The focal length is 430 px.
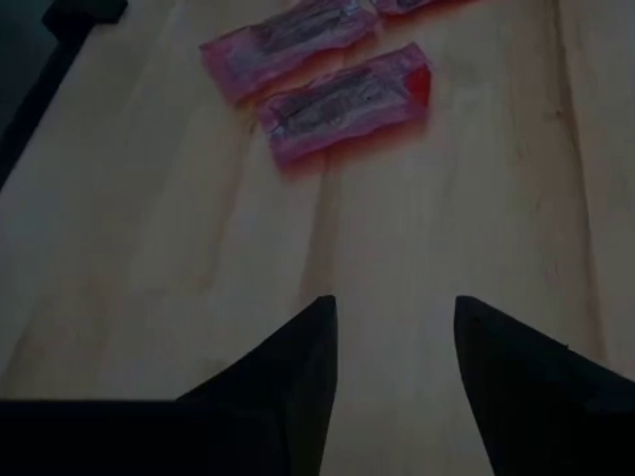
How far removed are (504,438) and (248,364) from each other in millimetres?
48

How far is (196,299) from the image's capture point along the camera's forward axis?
219 millimetres

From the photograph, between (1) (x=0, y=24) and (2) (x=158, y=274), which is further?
(1) (x=0, y=24)

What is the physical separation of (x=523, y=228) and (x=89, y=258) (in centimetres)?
22.7

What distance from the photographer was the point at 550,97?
235 millimetres

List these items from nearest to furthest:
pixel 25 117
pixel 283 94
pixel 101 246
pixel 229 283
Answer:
pixel 229 283
pixel 101 246
pixel 283 94
pixel 25 117

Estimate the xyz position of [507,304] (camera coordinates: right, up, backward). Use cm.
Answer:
(8.7, -3.1, -18.9)

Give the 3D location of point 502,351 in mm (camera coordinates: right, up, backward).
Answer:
(33, -20, -75)

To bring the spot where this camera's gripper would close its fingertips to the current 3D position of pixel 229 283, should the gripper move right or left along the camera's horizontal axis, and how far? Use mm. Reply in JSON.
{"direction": "left", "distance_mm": 65}

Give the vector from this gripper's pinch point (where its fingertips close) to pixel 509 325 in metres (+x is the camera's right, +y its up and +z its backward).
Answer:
(0.018, 0.002, 0.024)

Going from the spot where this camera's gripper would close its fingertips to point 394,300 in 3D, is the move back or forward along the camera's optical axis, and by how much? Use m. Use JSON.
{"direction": "forward", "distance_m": 0.093}

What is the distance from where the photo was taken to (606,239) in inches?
7.60

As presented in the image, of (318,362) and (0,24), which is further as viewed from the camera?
(0,24)

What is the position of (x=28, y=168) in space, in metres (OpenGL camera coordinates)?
(-0.176, 0.043, -0.280)

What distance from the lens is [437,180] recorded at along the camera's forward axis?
22.5 cm

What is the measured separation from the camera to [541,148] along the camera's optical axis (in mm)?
222

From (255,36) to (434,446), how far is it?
26.8 cm

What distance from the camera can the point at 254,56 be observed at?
286mm

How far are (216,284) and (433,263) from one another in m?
0.108

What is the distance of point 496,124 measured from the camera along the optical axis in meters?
0.234

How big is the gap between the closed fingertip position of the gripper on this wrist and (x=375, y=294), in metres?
0.096

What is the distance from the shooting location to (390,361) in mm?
188

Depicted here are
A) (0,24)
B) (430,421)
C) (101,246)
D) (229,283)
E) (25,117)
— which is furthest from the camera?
(0,24)

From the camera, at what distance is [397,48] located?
0.273m

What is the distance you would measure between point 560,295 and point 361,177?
11.5 centimetres

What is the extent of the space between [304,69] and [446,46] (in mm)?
91

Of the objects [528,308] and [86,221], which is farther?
[86,221]
